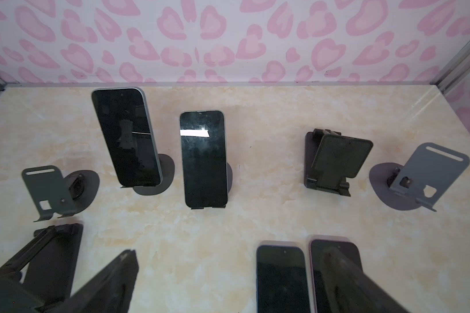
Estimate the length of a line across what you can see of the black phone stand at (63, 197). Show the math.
Physical size: about 7.8 cm
Endpoints: (59, 169), (66, 216)
Size in the image = sqrt((66 - 59)^2 + (216 - 169)^2) = 48 px
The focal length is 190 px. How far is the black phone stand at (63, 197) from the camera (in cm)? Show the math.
Depth = focal length * physical size / size in the image = 190 * 7.8 / 48 = 30.9 cm
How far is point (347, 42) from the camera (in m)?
0.43
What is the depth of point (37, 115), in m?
0.48
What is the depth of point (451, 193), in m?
0.33
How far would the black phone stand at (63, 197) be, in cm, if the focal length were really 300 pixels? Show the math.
Depth = focal length * physical size / size in the image = 300 * 7.8 / 48 = 48.8 cm
